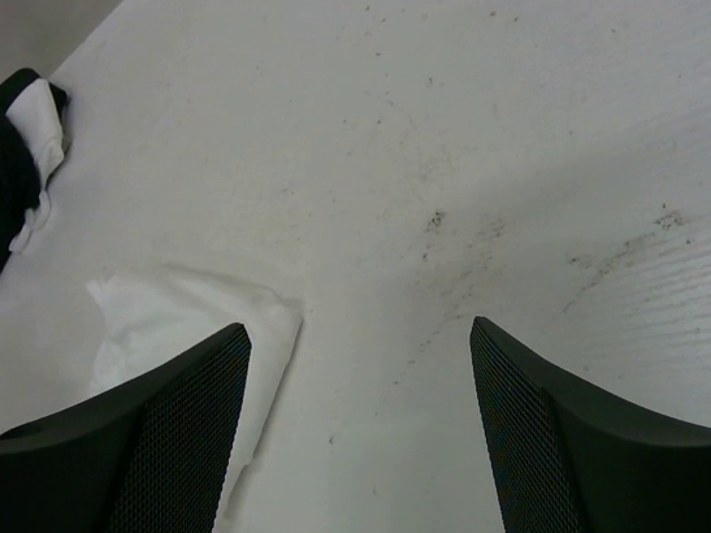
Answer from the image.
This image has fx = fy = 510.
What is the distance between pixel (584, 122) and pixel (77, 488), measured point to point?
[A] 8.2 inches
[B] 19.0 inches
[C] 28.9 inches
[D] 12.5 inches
[A] 8.2 inches
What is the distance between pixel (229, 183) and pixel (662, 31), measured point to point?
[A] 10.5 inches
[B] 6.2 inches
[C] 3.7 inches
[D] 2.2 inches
[A] 10.5 inches
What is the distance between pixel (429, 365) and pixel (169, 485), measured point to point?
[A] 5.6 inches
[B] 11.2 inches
[A] 5.6 inches
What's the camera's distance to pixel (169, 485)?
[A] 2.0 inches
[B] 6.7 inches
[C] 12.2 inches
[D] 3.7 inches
[D] 3.7 inches
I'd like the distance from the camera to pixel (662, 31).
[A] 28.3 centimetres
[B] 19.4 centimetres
[B] 19.4 centimetres
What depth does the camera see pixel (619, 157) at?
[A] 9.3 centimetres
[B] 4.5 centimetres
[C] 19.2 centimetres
[C] 19.2 centimetres
